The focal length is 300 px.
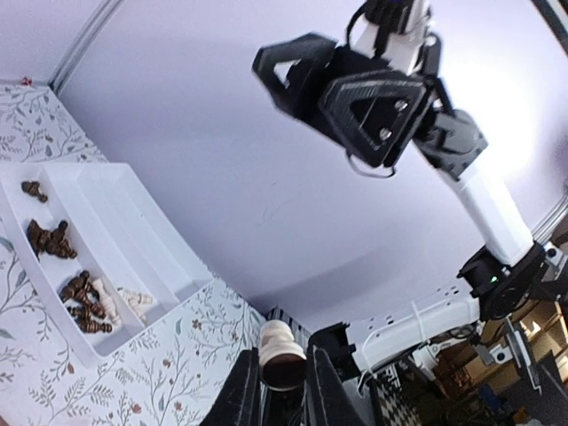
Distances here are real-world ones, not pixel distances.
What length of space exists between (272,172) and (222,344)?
317mm

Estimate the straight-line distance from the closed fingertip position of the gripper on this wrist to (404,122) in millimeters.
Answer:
158

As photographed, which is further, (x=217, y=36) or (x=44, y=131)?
(x=217, y=36)

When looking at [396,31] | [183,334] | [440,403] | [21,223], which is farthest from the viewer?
[440,403]

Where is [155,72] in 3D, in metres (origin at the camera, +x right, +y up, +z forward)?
(-0.251, 0.272, 0.527)

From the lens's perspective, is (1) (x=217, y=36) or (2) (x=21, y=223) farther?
(1) (x=217, y=36)

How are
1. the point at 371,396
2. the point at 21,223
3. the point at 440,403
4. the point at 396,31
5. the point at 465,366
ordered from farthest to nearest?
the point at 465,366 > the point at 440,403 > the point at 371,396 > the point at 21,223 > the point at 396,31

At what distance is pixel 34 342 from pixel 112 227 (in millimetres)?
230

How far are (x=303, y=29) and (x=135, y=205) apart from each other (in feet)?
1.438

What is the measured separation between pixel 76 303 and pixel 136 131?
395 millimetres

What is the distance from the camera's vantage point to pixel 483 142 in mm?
265

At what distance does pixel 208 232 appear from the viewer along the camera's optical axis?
604 mm

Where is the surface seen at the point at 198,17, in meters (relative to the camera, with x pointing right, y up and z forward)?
(-0.162, 0.372, 0.494)

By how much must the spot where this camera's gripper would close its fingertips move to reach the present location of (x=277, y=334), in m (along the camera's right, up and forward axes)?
(-0.002, 0.009, 0.005)

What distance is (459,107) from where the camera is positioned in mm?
495

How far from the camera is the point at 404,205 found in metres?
0.559

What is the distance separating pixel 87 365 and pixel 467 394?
3.611 metres

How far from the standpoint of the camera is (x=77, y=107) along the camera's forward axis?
0.556m

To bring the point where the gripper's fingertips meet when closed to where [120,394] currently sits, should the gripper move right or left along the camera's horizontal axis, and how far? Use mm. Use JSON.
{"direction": "left", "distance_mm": 168}

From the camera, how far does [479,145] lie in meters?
0.264

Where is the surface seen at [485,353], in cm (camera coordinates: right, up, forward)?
(53.1, -37.7, 60.0)

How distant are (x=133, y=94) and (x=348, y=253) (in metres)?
0.548

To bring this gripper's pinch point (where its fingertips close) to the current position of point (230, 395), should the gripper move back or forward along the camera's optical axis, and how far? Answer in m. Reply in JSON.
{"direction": "back", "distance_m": 0.029}

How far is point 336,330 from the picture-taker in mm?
419

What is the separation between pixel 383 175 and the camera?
0.547 meters

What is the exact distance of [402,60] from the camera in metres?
0.190

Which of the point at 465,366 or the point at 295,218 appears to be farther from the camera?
the point at 465,366
